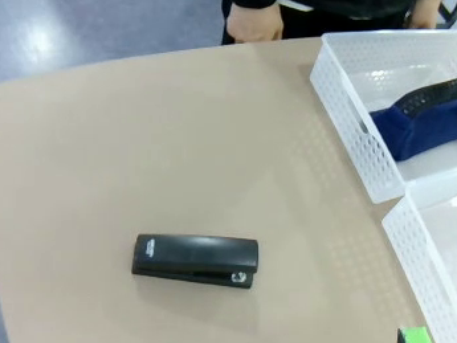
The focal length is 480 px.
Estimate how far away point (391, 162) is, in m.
0.498
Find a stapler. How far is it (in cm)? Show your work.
Position in the image: (195, 260)
Edges: (134, 252), (258, 265)
Apparent span = sqrt((258 - 134)^2 + (265 - 252)^2) = 125 px
Physical span ≈ 11.3 cm
Distance = focal length * physical span / apparent span = 480 * 11.3 / 125 = 43.4 cm
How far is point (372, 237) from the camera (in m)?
0.540
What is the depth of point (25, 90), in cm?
50.8
